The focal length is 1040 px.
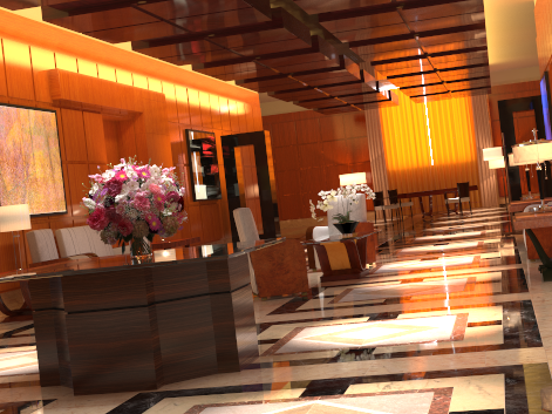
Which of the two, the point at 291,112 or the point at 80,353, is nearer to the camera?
the point at 80,353

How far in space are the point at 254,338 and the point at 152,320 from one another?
93cm

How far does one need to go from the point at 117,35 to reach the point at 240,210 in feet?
12.1

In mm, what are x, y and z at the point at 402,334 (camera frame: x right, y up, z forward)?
(867, -874, 7124)

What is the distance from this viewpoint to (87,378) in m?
6.12

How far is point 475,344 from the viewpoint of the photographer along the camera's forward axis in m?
6.38

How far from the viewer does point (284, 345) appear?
7260 mm

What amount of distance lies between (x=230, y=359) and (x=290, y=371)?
410 mm

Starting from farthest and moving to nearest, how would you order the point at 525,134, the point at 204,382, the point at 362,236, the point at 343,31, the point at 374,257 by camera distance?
the point at 525,134
the point at 343,31
the point at 374,257
the point at 362,236
the point at 204,382

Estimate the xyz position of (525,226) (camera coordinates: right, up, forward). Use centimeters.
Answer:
(222, -18, 923)

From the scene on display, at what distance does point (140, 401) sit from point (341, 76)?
15.6m

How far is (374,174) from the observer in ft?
109

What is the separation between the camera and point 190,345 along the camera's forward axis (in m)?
6.28

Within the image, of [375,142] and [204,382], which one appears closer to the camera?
[204,382]

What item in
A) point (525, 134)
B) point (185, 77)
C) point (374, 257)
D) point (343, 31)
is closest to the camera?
point (374, 257)

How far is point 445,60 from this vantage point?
65.3 feet

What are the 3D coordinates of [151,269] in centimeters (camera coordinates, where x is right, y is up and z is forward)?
(-74, -37, 616)

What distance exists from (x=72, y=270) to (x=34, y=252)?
267 inches

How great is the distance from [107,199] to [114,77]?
425 inches

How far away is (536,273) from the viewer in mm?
10212

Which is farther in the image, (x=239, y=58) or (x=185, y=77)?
(x=185, y=77)

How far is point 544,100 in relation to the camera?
59.0 feet

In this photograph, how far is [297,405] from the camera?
203 inches
